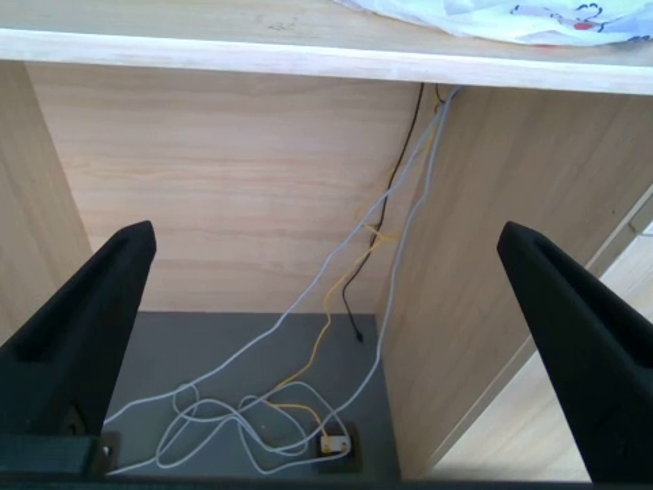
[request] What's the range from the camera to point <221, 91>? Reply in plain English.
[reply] Looks like 82.6 centimetres.
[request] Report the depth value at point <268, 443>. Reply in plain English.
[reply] Its depth is about 106.9 centimetres.
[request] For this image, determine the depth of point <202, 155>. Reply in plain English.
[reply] I'd say 92.0 centimetres.
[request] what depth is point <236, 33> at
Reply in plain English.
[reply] 26.9 centimetres, roughly.
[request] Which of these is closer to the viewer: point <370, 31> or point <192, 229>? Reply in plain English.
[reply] Point <370, 31>, by the look of it.
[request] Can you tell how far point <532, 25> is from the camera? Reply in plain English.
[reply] It's about 28.5 centimetres away.
